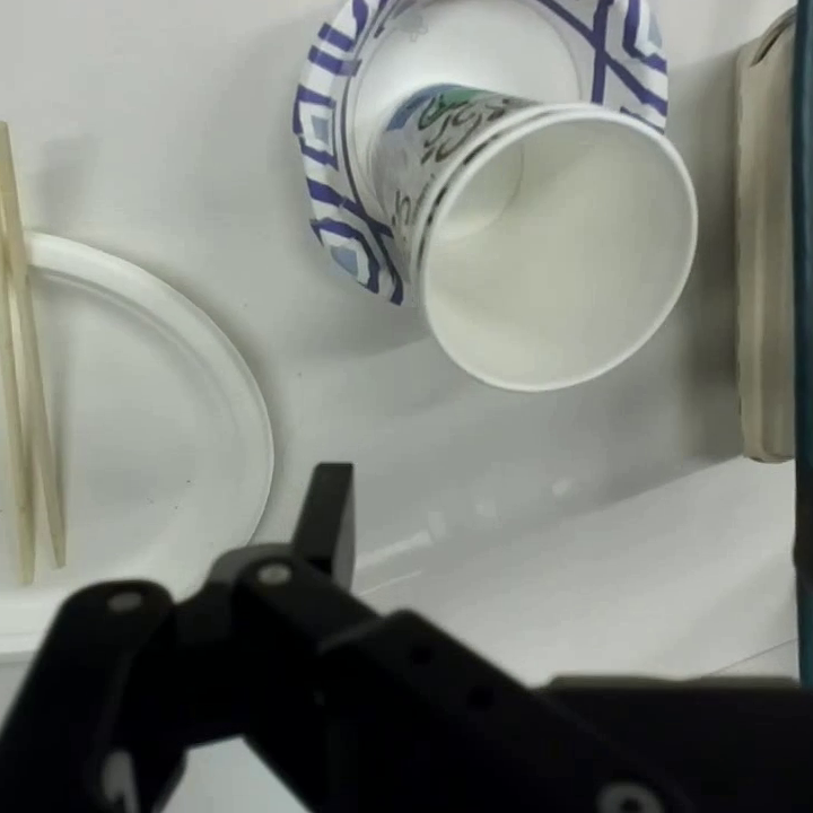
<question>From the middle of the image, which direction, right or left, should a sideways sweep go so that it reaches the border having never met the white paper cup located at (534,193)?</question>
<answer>left</answer>
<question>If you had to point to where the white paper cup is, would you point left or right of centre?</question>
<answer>right</answer>
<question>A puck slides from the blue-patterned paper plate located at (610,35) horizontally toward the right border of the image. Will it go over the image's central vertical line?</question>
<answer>no</answer>
